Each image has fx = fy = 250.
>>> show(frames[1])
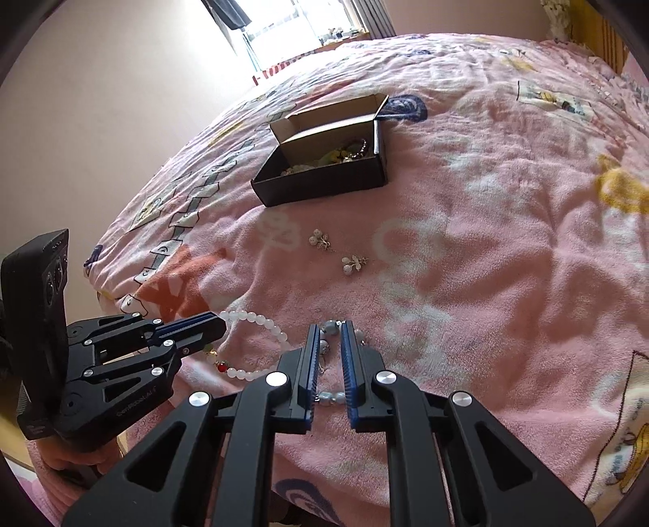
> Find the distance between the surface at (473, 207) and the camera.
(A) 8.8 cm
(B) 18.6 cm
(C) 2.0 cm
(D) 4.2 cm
B
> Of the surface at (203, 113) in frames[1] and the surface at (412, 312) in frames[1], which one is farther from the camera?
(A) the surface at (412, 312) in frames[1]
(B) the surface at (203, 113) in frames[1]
B
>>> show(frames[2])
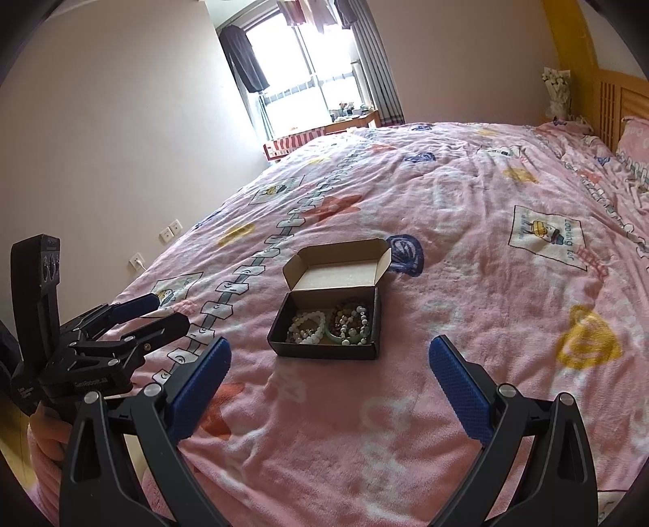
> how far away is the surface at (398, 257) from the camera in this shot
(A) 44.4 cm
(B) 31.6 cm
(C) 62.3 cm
A
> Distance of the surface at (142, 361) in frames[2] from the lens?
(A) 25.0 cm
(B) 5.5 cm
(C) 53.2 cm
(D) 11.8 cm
D
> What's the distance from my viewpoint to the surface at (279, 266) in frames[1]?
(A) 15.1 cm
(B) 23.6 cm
B
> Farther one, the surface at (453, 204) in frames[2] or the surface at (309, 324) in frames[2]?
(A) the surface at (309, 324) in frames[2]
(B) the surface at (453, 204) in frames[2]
B
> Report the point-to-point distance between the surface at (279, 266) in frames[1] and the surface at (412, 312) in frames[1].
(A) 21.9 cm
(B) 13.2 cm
B
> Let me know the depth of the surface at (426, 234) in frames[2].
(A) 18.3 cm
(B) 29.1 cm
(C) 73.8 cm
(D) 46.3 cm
D
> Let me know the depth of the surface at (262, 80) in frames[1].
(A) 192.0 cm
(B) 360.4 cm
A
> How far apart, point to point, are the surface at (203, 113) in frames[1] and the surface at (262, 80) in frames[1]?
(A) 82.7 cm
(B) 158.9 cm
A
